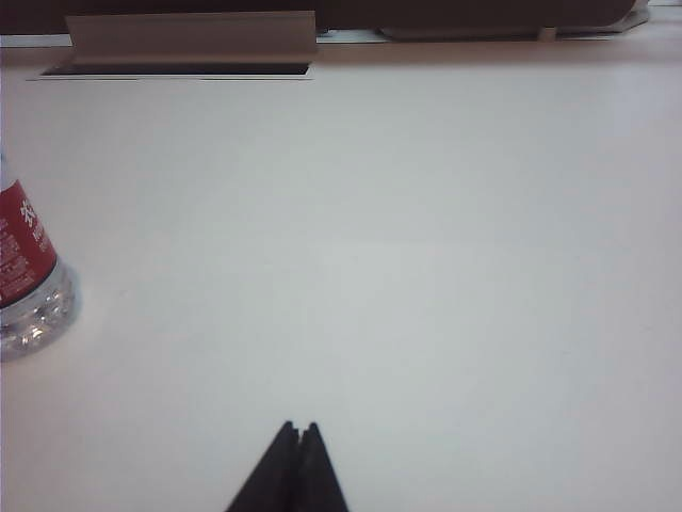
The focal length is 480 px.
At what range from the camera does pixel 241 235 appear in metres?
0.35

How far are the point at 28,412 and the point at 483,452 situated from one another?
8.57 inches

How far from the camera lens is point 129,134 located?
1.630ft

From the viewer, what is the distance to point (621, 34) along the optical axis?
68.9 centimetres

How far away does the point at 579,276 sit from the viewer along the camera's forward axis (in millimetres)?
298

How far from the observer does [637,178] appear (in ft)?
1.26

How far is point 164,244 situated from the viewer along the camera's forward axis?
1.126 ft

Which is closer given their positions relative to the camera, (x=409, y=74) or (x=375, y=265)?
(x=375, y=265)

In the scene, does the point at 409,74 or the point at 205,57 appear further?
the point at 205,57

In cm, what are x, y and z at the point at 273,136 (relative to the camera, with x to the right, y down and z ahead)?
(-7.3, -11.7, 47.8)

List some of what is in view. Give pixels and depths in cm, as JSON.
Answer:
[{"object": "grey rail", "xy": [192, 38], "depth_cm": 69.6}]

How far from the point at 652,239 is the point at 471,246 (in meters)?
0.12

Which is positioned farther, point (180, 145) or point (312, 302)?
point (180, 145)

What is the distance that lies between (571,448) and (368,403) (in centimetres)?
9.1

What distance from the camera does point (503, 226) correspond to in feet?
1.12

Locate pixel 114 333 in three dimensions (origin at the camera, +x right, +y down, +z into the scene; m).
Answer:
(-0.133, 0.045, 0.278)

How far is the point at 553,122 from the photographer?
47.3 cm

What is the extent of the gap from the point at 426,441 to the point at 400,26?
0.63 metres
